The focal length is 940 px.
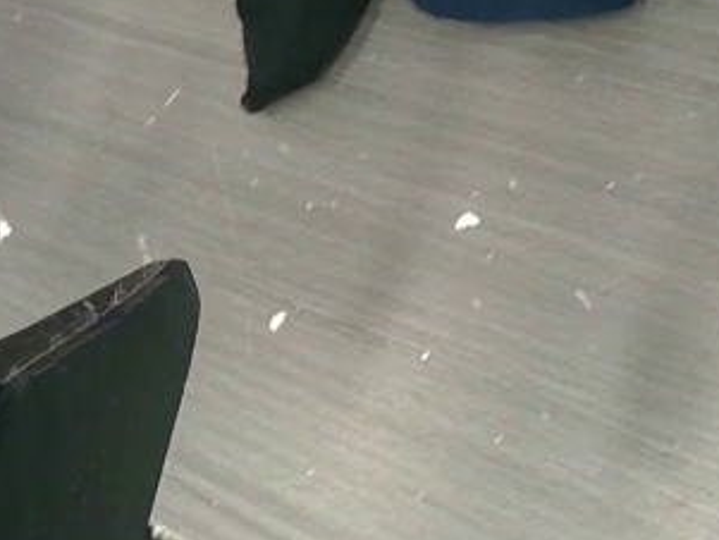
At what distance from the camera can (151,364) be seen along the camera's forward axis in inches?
5.42

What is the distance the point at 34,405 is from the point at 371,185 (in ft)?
1.156

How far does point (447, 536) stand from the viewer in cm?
41.5

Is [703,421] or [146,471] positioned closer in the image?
[146,471]

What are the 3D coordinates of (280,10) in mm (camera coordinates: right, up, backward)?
(-36, 120, -431)

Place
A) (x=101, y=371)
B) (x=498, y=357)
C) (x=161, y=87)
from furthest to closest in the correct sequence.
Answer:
(x=161, y=87), (x=498, y=357), (x=101, y=371)

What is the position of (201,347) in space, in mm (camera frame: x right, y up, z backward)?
(-76, -37, -483)

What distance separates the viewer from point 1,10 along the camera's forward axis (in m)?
0.577

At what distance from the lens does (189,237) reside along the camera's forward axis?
49.5 centimetres

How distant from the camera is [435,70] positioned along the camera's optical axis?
439mm

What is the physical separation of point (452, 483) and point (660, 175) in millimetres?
161

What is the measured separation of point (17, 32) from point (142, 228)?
6.24 inches

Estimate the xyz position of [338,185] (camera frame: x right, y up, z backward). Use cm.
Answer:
(-0.9, 4.1, -45.7)

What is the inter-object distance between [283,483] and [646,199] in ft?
0.698

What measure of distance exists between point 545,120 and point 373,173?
0.087 metres

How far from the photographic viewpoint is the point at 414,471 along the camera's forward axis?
0.425 metres

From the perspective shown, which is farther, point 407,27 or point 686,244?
point 407,27

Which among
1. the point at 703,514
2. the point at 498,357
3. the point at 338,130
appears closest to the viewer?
the point at 703,514

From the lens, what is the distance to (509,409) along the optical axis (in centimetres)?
40.7

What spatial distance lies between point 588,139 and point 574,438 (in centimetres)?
12.8

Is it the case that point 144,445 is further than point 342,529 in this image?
No

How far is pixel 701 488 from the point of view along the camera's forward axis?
36.8 cm

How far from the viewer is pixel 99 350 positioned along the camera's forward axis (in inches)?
4.69
